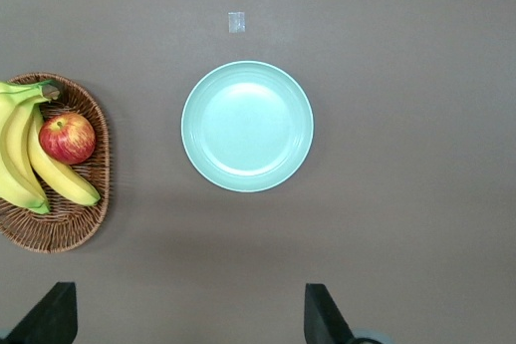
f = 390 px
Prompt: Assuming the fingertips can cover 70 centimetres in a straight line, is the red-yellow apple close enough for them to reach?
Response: yes

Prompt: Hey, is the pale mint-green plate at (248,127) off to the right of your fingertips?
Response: yes

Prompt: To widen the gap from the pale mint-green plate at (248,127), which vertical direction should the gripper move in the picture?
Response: down

